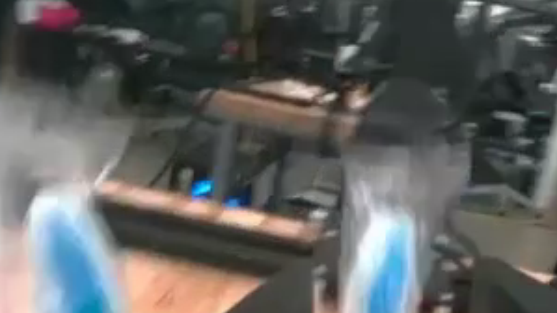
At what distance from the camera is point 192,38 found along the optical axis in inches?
176.89

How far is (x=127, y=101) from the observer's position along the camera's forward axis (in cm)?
452.2

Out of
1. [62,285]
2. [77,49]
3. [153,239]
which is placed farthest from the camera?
[77,49]

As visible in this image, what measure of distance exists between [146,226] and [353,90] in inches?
56.98

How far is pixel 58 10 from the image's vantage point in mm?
4130

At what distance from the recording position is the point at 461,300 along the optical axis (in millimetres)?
491

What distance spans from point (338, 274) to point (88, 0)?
4408 mm

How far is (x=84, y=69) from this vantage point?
449.1cm

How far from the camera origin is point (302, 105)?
183.5 cm

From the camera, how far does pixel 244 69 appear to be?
4434mm

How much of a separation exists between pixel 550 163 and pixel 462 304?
3.540 meters

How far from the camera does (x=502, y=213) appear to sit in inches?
145.06

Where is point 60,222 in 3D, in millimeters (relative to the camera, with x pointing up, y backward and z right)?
(-11, -99, -34)

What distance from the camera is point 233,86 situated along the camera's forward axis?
199.4 centimetres

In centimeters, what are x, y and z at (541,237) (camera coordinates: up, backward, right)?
(-48.2, -343.9, 156.9)

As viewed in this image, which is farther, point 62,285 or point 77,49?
point 77,49

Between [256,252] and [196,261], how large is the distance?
5.2 cm

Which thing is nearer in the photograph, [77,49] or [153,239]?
[153,239]

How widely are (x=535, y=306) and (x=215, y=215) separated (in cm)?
59.8

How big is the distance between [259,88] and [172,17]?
104.58 inches

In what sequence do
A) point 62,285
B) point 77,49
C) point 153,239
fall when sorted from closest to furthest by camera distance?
point 62,285, point 153,239, point 77,49

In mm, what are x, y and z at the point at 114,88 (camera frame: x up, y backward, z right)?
(484, -4507, -1158)
